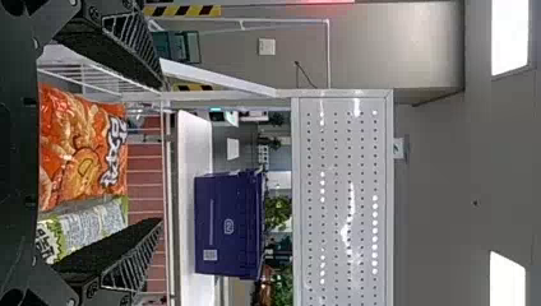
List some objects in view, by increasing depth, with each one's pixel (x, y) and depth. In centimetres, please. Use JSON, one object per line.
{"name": "green white snack bag", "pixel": [58, 236], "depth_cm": 33.1}
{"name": "orange snack bag", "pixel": [83, 154], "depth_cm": 35.1}
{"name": "white perforated metal panel", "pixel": [342, 190], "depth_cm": 51.1}
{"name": "blue plastic crate", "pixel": [229, 207], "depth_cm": 137.7}

